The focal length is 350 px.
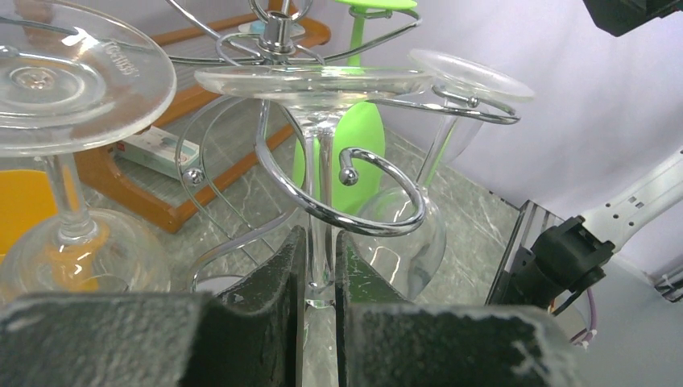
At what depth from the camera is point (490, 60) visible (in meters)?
0.711

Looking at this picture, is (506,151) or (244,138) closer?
(244,138)

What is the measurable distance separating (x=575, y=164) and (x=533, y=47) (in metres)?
0.254

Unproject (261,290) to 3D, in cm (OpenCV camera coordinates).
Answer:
(-1.9, 2.3, 8.3)

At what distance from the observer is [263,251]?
480 millimetres

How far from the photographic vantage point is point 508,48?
68.4cm

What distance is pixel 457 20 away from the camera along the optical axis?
0.712 metres

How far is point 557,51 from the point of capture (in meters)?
0.643

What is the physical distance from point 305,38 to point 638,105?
2.054 ft

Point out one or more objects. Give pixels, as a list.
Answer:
- chrome wine glass rack [364, 226]

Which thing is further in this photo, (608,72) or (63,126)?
(608,72)

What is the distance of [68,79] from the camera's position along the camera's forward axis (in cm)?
9.3

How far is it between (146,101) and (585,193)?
84.9 cm

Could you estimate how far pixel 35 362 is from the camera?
3.0 centimetres

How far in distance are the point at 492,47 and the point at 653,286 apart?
0.578 metres

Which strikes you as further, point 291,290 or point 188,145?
point 188,145

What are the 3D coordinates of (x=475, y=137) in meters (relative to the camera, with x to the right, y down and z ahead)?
(0.307, -0.132, 0.787)

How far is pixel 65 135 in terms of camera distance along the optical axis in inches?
3.10
